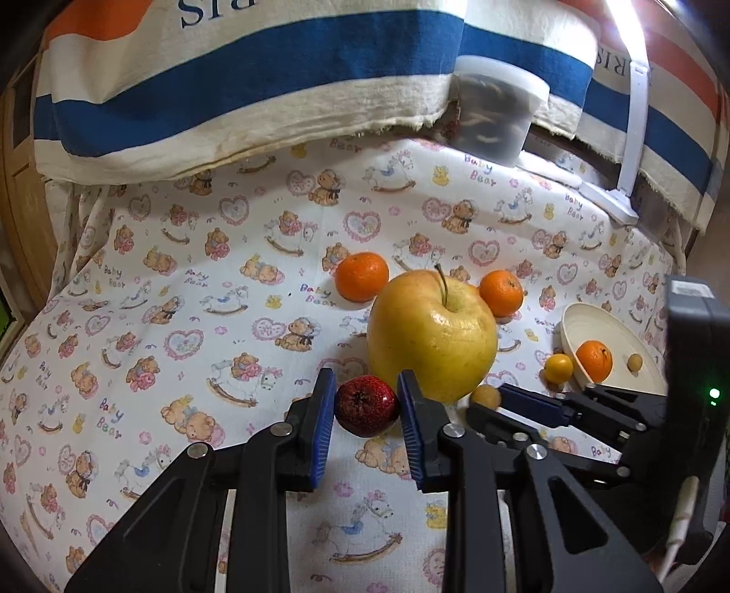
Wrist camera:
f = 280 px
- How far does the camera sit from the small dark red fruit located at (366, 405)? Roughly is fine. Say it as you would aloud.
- One hundred six millimetres.
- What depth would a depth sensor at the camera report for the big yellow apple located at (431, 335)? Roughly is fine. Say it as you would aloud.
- One hundred forty-four millimetres.
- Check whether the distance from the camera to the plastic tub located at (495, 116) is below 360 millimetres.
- Yes.
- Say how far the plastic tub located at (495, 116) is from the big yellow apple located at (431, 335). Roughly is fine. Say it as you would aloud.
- Two hundred twenty-five millimetres.
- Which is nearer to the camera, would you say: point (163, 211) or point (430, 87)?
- Point (430, 87).
